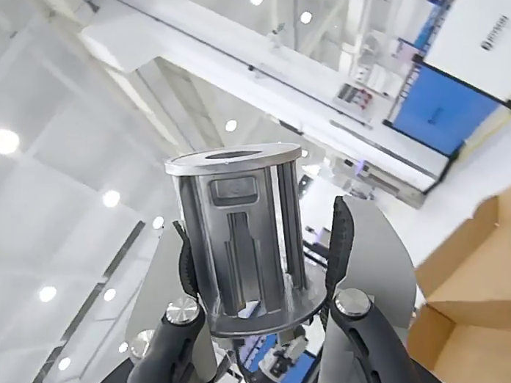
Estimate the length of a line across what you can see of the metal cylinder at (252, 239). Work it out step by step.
Actual size ≈ 3.5 cm
Opposite edges: (192, 250), (301, 231)
Size in pixels = √((301 - 192)² + (250 - 231)²) = 111 px
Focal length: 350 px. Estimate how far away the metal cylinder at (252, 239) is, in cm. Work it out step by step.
Depth = focal length × actual size / size in pixels = 350 × 3.5 / 111 = 11.0 cm
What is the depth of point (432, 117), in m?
4.080
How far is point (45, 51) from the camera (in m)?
3.011
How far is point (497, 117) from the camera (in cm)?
359.7
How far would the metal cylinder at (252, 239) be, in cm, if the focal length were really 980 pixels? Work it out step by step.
Depth = focal length × actual size / size in pixels = 980 × 3.5 / 111 = 30.9 cm
